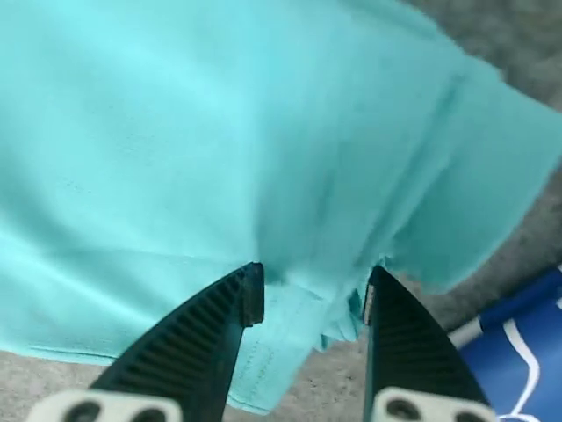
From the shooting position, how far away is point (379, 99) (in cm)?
10.2

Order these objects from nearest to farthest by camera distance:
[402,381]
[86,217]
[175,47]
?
[402,381] → [175,47] → [86,217]

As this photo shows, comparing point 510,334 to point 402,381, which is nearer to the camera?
point 402,381

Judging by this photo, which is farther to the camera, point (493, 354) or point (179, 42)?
point (493, 354)

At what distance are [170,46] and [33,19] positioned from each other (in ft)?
0.12

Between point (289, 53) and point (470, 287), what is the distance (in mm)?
110

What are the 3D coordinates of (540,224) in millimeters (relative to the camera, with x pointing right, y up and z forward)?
(83, -4, 132)

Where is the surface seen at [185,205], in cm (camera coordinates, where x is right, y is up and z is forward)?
(-3.3, 0.2, 12.6)

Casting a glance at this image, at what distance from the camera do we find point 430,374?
8.3cm

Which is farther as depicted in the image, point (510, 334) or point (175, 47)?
point (510, 334)

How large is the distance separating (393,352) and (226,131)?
0.07m

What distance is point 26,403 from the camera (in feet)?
0.75

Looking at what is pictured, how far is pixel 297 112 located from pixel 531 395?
0.14 metres

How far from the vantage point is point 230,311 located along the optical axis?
0.348ft

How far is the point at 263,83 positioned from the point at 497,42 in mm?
61

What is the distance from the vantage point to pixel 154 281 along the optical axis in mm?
142

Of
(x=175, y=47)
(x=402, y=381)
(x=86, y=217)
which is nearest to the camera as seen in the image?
(x=402, y=381)

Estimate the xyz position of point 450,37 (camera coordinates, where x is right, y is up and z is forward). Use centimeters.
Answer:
(4.0, 4.3, 9.9)

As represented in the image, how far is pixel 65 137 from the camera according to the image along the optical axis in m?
0.12

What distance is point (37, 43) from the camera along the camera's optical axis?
10.4cm

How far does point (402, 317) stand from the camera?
0.10 metres

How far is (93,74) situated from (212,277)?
7.2 cm

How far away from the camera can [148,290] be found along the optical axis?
0.474 ft
